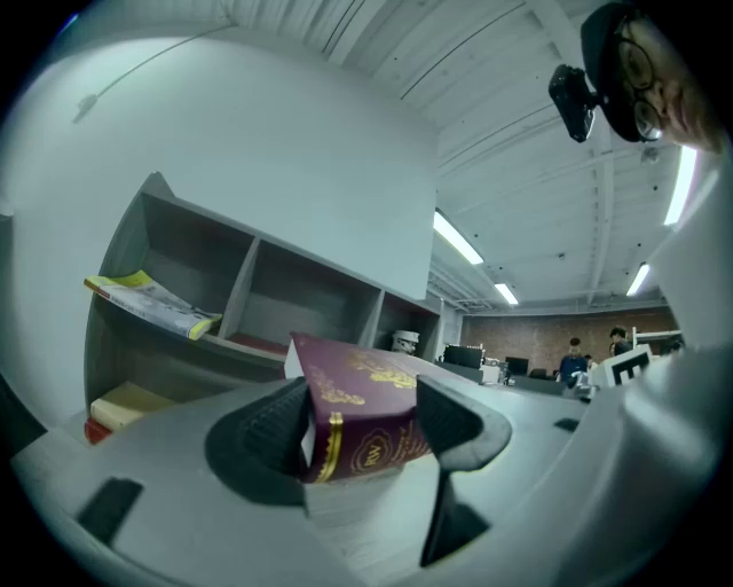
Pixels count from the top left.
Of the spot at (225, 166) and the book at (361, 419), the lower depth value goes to the book at (361, 419).
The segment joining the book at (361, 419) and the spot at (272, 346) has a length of 348 mm.
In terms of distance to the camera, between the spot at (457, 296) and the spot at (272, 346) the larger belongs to the spot at (457, 296).
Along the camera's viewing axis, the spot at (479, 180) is 1410 mm out.
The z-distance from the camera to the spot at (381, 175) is 678 mm.
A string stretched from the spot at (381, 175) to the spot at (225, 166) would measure 603 mm.
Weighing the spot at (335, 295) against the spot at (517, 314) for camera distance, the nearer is the spot at (335, 295).
